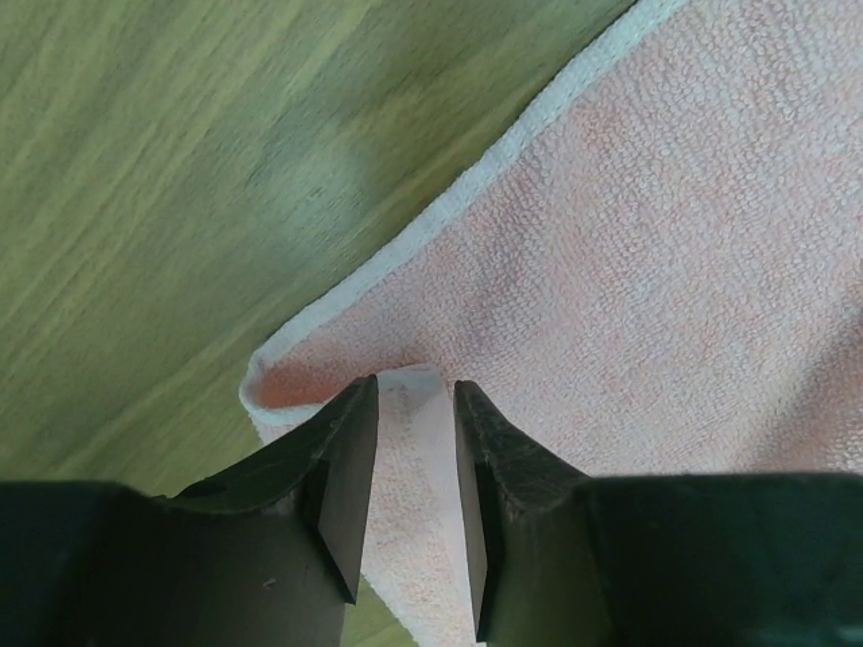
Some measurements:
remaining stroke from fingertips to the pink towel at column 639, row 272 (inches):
1.1
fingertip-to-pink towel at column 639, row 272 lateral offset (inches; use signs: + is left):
-2.6
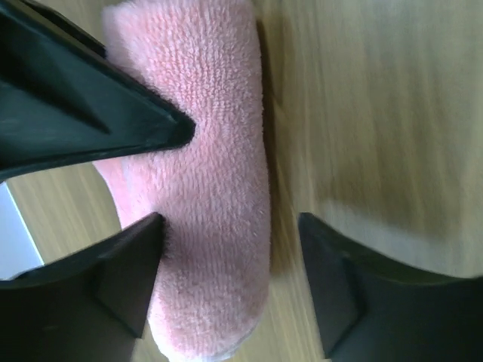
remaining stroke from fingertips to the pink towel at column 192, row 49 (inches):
1.6
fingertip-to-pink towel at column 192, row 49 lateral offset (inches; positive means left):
0.6
